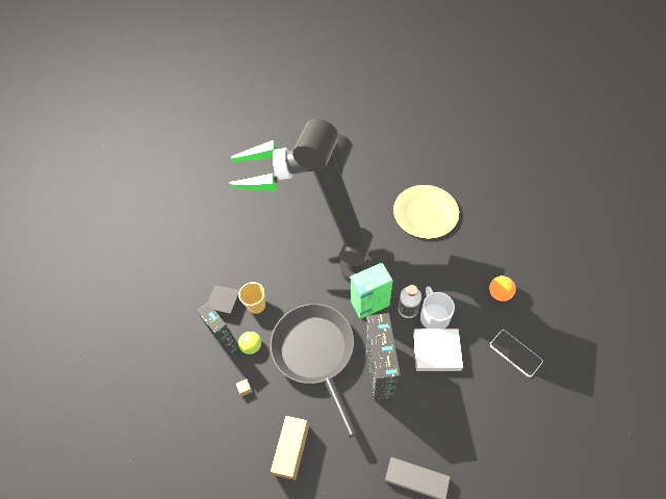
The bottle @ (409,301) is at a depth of 4.6 feet.
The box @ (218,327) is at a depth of 4.3 feet.
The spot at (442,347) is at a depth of 4.6 feet.
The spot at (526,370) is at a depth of 4.6 feet.
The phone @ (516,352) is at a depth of 4.6 feet.
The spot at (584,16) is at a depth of 7.3 feet.
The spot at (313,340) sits 4.8 feet from the camera.
